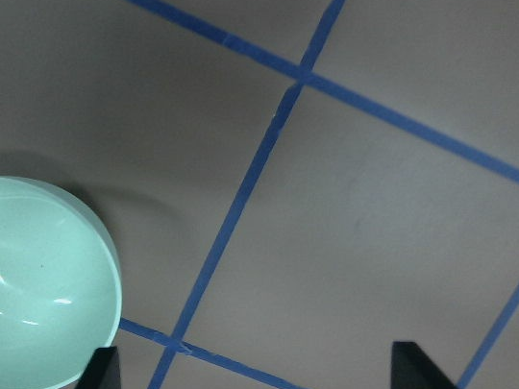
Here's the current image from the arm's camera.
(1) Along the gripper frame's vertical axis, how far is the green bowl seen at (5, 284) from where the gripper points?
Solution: 3.1 centimeters down
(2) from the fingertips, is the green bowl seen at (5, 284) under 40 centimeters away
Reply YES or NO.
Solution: YES
